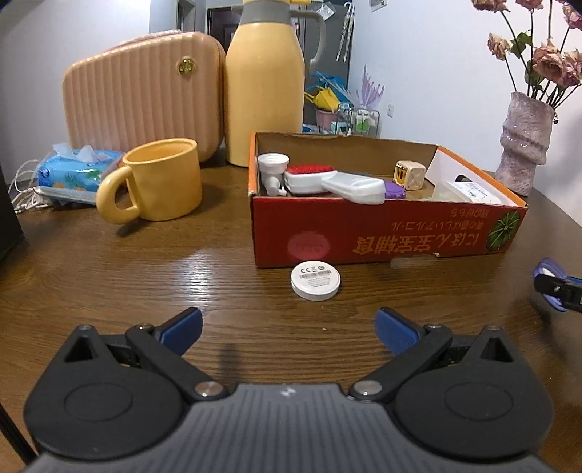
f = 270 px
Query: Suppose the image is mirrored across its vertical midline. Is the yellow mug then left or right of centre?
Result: Right.
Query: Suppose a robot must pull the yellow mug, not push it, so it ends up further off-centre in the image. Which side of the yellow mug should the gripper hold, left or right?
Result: Left.
